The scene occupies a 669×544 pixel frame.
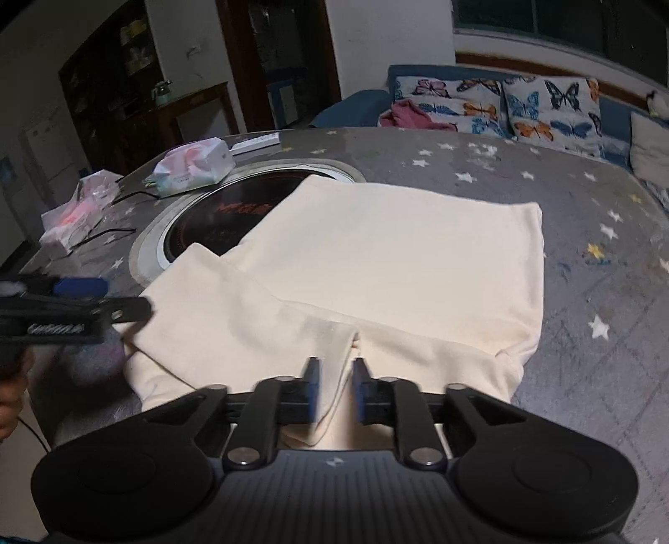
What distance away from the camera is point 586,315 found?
0.181 m

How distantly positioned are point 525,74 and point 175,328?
221.9 cm

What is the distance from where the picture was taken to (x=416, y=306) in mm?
212

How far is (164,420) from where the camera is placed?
0.068 m

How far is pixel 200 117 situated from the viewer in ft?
7.332

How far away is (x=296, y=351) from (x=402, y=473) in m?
0.122

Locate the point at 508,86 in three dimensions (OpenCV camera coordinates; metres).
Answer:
(0.948, -1.112, 1.231)

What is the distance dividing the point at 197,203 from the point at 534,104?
1726mm

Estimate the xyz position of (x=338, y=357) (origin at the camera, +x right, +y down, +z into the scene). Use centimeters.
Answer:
(0.2, 3.5, 16.0)

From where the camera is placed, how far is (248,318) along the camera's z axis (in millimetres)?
185

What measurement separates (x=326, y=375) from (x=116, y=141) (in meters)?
2.906

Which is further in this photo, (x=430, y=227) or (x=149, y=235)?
(x=149, y=235)

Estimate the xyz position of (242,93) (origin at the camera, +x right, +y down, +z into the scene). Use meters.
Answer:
(-0.725, -1.547, 2.027)

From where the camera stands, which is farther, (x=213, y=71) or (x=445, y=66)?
(x=213, y=71)

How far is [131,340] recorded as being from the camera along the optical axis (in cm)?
20.0

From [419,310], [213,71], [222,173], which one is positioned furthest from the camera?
[213,71]

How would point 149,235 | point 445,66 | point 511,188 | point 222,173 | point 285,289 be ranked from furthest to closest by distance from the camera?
point 445,66 > point 222,173 > point 149,235 > point 511,188 > point 285,289

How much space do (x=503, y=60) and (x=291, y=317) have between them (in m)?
2.193

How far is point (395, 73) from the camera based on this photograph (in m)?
1.500

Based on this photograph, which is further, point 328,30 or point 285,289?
point 328,30

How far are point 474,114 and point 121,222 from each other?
1.648m

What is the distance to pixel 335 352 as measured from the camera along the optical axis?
16.3 centimetres

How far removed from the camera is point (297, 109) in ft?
10.326
